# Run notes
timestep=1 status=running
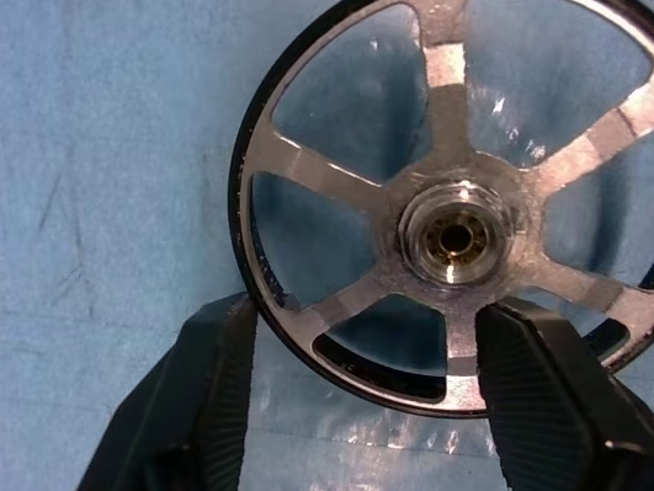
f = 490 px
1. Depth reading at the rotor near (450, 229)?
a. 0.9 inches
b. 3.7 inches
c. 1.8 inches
b
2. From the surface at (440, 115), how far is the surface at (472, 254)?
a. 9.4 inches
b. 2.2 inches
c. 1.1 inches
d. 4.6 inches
c
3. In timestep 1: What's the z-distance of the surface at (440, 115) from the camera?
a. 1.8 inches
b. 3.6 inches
b
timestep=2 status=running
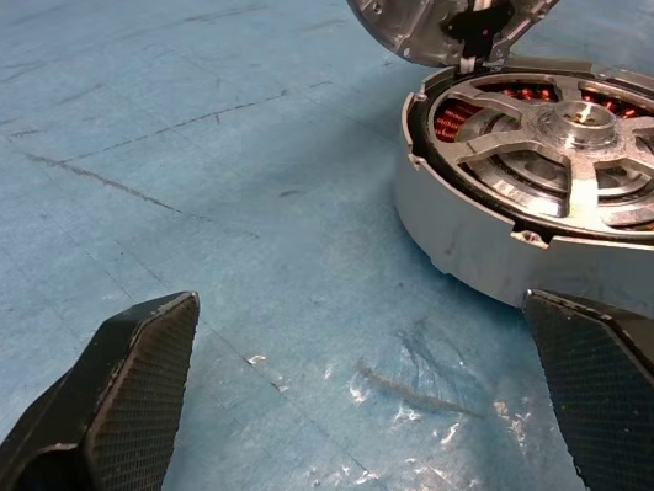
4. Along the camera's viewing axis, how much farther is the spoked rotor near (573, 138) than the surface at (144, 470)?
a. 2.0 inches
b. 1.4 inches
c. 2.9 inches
a
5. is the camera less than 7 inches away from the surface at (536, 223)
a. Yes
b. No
a
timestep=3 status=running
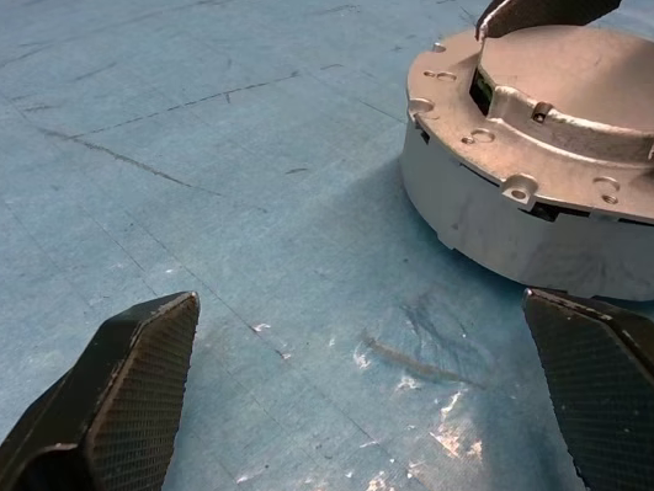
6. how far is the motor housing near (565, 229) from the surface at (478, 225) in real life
0.8 inches
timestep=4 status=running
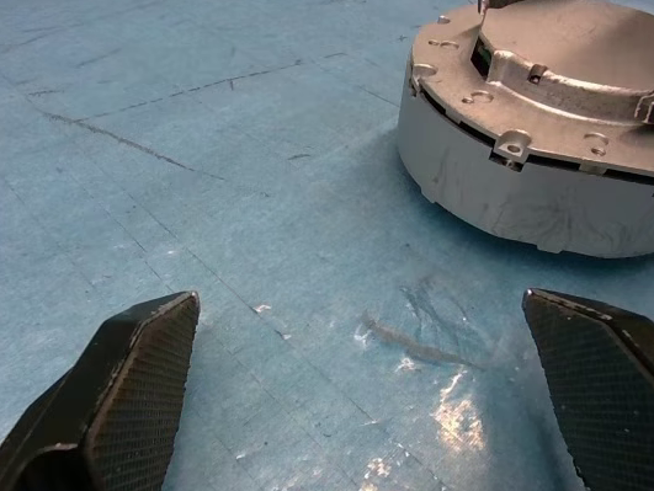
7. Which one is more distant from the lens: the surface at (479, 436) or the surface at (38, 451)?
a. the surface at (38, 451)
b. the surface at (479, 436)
b
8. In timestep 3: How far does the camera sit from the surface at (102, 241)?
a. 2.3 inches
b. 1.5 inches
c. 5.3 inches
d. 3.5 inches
c
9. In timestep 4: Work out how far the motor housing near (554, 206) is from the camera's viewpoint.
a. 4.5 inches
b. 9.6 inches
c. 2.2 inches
a
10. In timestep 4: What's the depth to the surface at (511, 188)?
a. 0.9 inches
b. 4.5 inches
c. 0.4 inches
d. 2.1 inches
b
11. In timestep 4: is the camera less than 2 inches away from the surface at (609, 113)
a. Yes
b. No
b
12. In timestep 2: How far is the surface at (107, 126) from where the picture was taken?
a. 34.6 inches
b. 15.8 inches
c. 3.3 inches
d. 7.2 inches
d
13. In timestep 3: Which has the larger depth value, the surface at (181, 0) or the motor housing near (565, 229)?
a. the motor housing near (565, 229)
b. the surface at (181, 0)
b
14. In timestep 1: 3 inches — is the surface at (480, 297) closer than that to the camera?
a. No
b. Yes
a
